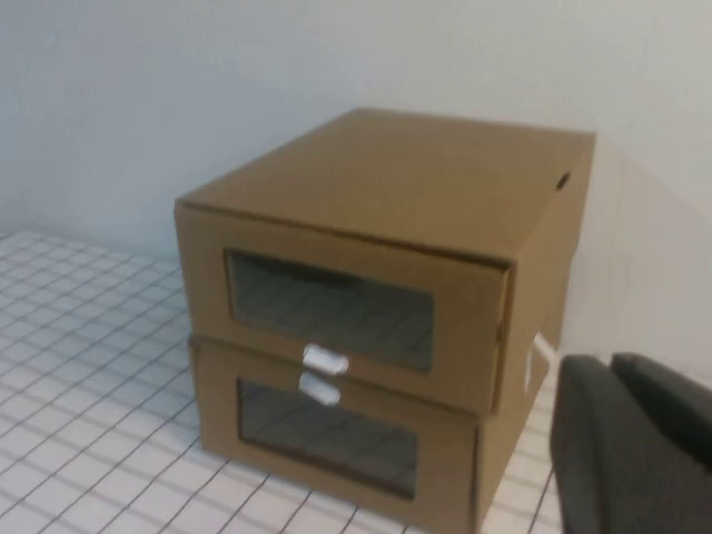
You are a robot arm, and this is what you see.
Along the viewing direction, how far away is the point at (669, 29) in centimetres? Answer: 63.9 cm
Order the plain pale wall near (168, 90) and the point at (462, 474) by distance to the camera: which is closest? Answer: the point at (462, 474)
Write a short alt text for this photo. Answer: A brown cabinet with two windowed doors, one above the other, stands on a white tiled floor in front of a plain pale wall.
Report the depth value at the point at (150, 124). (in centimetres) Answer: 98.6 cm
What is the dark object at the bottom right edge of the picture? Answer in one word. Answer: Gripper
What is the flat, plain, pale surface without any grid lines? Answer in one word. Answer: Wall
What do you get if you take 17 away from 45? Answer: Taking 17 away from 45 leaves 28.
